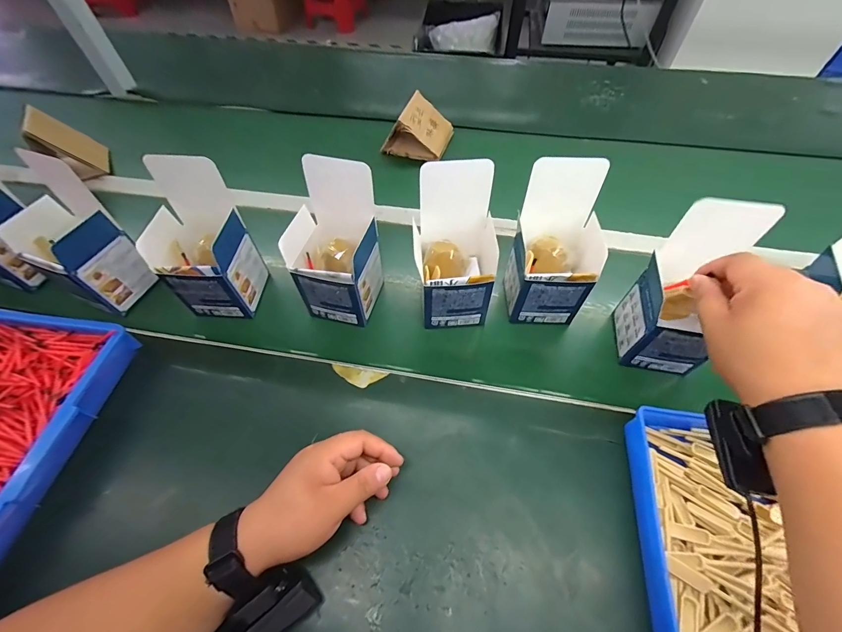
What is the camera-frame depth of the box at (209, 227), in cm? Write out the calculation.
Edge pixels: (150, 154), (231, 317)
Actual size across the line of sight ≈ 22.3 cm
Size in pixels = √((231 − 150)² + (317 − 154)²) = 182 px
Focal length ≈ 360 px
Depth = focal length × actual size / size in pixels = 360 × 22.3 / 182 = 44.1 cm
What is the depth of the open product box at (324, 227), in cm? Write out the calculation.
Edge pixels: (330, 156), (330, 320)
Actual size across the line of sight ≈ 19.7 cm
Size in pixels = 320 − 156 = 164 px
Depth = focal length × actual size / size in pixels = 360 × 19.7 / 164 = 43.2 cm
